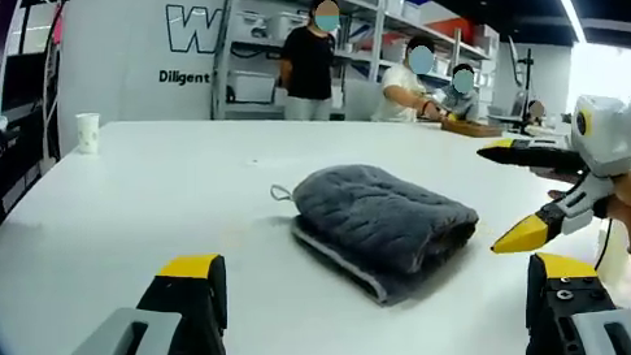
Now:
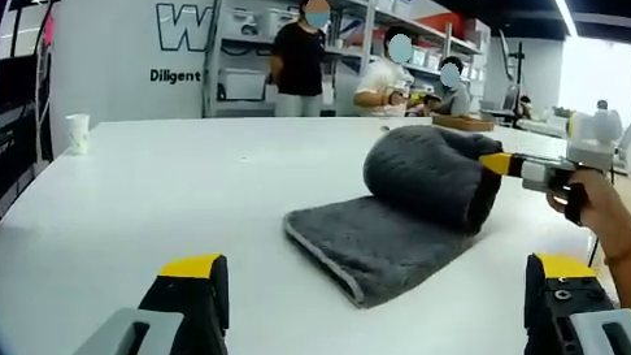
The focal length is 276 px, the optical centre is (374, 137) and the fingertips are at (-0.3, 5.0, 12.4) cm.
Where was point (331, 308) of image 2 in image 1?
[340, 310]
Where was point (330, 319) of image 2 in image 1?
[336, 320]
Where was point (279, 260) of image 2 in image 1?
[288, 262]
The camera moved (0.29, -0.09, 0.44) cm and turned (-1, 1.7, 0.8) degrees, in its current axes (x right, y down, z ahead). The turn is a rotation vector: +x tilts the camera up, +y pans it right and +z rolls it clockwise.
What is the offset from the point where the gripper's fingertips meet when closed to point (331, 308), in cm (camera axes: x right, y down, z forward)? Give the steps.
Same point in image 1: (340, 310)
Lens distortion: too large to triangulate
Depth ≈ 18.6 cm
Right of the camera ≈ -3.4 cm
Down from the camera ≈ 13.5 cm
Offset = (right, down, depth) - fingertips = (-3.4, 13.5, 18.6) - (-0.3, 5.0, 12.4) = (-3.1, 8.5, 6.2) cm
If I closed now, would that point be between the fingertips? no
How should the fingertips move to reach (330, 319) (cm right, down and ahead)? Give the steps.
Same point in image 1: (336, 320)
Lens distortion: too large to triangulate
Depth ≈ 17.4 cm
Right of the camera ≈ -3.3 cm
Down from the camera ≈ 13.7 cm
Offset = (right, down, depth) - fingertips = (-3.3, 13.7, 17.4) - (-0.3, 5.0, 12.4) = (-3.0, 8.7, 5.0) cm
If I closed now, would that point be between the fingertips? no
